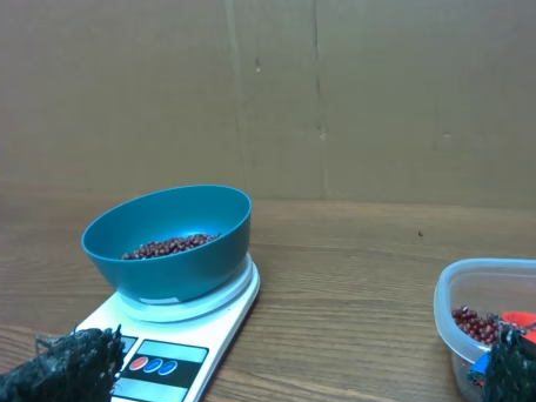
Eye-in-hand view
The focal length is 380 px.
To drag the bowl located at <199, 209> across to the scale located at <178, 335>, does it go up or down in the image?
down
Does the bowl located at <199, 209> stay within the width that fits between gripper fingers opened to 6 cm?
no
